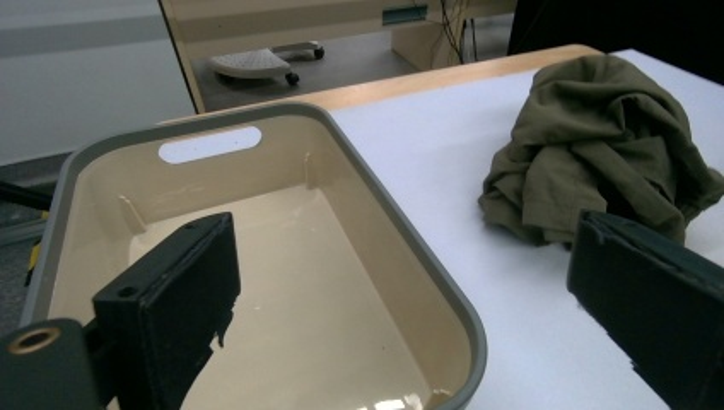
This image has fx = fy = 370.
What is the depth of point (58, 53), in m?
1.130
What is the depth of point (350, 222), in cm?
30.5
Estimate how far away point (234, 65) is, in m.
1.798
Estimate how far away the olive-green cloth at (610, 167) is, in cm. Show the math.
Real size ≈ 16.9 cm
Endpoints: (516, 121), (699, 212)
Size in the image = √((699 − 516)² + (212 − 121)²) = 204 px
Distance from the camera = focal length × real size / size in the image = 370 × 16.9 / 204 = 30.7 cm
